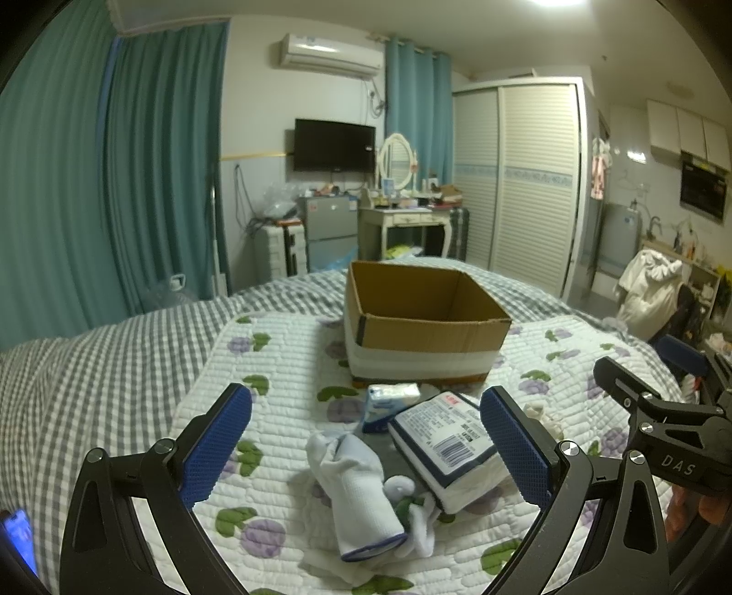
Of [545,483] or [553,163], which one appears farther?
[553,163]

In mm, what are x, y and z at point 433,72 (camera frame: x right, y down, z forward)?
(687, -2343, 2014)

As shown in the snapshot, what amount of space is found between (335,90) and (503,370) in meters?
2.33

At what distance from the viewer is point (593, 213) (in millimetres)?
1751

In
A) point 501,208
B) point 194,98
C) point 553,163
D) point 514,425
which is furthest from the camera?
point 501,208

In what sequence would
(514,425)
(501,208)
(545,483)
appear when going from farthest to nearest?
(501,208), (514,425), (545,483)

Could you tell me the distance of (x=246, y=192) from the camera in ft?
5.79

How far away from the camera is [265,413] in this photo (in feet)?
0.98

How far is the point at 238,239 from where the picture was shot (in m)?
1.85

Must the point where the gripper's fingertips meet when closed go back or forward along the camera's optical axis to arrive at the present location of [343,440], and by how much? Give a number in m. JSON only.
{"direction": "forward", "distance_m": 0.081}

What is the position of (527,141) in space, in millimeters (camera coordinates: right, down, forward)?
(1358, -1390, 1757)

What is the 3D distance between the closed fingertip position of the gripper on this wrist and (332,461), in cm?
11.1

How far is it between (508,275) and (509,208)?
0.62 meters

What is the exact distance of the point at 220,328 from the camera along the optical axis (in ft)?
1.40

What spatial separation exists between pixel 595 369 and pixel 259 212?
6.591 ft

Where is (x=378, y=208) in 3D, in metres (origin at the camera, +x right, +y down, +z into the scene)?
(0.104, -0.765, 2.083)

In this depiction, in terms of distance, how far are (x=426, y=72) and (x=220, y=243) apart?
2.45m

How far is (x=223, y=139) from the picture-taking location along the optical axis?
5.017ft

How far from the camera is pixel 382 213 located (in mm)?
1995

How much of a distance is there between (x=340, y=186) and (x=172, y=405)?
2.12m

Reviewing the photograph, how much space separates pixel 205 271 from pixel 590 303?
3.43 m

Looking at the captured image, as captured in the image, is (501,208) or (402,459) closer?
(402,459)

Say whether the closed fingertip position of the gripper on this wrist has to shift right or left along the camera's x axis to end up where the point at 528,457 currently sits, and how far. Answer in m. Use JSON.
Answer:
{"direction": "right", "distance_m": 0.050}

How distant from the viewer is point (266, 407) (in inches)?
12.04

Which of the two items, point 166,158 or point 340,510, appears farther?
point 166,158

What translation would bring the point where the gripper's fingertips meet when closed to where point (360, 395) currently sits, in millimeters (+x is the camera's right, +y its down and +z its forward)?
(-5, 74, 208)

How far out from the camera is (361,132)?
197.0 centimetres
